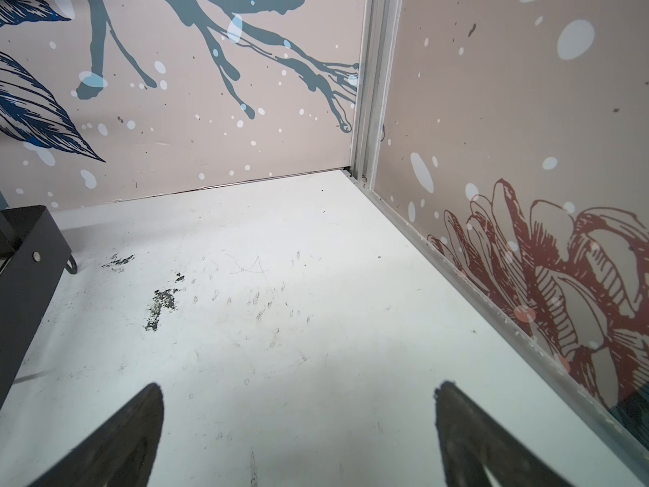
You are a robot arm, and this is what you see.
<question>How far back from the lens is the surface at (x=377, y=75) in m?</question>
<answer>It's about 0.434 m away.</answer>
<question>Can you estimate how far the surface at (x=583, y=287) is from the surface at (x=272, y=86) in m?</question>
<answer>Around 0.432 m.</answer>
<question>what depth is the surface at (x=272, y=86) at
[m]</question>
<answer>The camera is 0.418 m from the surface at (x=272, y=86).</answer>
<question>Tell me the distance between the surface at (x=572, y=365) and the surface at (x=172, y=92). [m]</question>
<answer>About 0.552 m.</answer>
